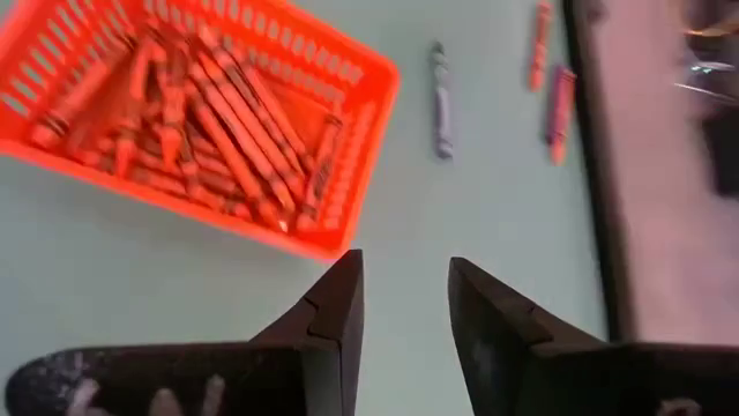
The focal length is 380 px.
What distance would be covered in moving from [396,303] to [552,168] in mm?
209

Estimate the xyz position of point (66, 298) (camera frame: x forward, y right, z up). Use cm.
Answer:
(17.0, -13.8, -4.0)

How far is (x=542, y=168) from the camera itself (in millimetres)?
344

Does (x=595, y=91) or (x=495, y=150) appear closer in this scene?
(x=495, y=150)

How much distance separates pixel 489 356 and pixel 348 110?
0.185 m

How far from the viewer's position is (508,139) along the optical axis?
0.328 m

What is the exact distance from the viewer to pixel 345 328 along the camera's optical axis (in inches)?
3.01

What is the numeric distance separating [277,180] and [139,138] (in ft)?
0.228

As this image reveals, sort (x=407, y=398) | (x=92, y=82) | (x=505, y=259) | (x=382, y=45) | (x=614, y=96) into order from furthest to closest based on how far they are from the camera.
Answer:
(x=614, y=96), (x=505, y=259), (x=382, y=45), (x=407, y=398), (x=92, y=82)

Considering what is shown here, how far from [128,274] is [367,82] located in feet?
0.523

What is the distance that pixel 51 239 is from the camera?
170mm

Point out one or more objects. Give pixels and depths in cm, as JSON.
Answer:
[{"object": "orange crayon", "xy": [539, 44], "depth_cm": 36.6}, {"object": "blue-grey crayon", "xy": [440, 98], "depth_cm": 29.6}]

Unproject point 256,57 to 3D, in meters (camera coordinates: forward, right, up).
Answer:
(0.216, -0.065, 0.088)

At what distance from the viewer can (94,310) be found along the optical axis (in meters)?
0.174

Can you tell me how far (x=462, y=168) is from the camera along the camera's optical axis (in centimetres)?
29.7

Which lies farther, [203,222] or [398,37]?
[398,37]

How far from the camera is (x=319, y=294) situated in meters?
0.081

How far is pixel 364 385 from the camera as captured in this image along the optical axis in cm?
23.4
